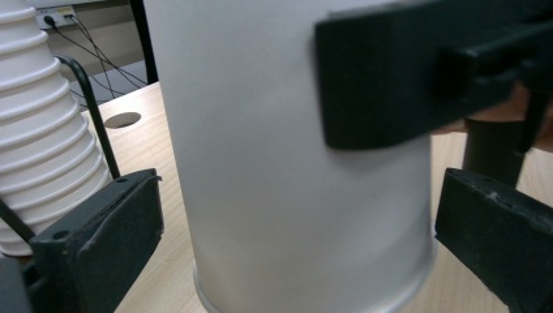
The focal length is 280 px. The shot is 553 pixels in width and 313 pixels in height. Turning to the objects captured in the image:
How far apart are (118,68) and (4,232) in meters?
1.623

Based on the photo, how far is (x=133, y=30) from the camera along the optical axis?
161.5 centimetres

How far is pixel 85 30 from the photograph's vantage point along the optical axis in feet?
4.541

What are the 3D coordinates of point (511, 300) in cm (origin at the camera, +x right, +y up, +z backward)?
(5.6, -3.5, -6.8)

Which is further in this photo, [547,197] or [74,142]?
[547,197]

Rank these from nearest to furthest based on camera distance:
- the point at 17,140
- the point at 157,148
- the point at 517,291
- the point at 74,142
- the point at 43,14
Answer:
the point at 517,291
the point at 17,140
the point at 74,142
the point at 157,148
the point at 43,14

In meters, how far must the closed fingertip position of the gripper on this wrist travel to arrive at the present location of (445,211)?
0.051

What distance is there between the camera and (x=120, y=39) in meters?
1.568

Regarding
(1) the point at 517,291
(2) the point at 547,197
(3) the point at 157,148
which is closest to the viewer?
(1) the point at 517,291

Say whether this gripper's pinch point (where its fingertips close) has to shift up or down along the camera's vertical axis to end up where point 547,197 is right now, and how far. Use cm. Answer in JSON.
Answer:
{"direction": "down", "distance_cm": 2.8}

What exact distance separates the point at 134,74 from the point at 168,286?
5.473ft

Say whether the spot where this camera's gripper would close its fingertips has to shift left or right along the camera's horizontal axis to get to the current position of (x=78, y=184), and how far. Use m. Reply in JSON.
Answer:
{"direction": "left", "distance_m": 0.146}

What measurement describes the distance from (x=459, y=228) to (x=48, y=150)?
0.215m

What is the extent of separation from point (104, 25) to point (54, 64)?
1.639 meters

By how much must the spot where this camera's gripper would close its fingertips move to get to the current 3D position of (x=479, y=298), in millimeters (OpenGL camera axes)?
(119, -82, -64)

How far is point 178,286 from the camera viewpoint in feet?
0.622

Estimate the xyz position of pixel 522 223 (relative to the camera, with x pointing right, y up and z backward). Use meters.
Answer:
(0.055, -0.015, -0.063)

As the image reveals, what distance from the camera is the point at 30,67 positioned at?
159mm

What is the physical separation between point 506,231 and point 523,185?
0.851 ft

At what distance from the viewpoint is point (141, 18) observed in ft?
4.247

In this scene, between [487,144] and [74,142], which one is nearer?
[487,144]

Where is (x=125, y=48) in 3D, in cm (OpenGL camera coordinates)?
(-86.1, 61.6, -160.5)

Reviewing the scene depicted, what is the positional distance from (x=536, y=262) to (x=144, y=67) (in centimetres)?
190.6

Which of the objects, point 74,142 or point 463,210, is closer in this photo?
point 463,210

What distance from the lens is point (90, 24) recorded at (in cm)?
141.5

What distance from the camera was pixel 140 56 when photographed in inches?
66.92

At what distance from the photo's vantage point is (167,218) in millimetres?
241
